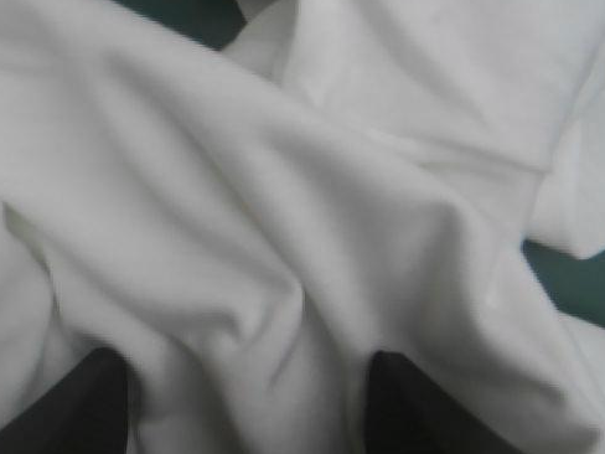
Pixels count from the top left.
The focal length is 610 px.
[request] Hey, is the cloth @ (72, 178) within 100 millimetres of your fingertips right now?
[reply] yes
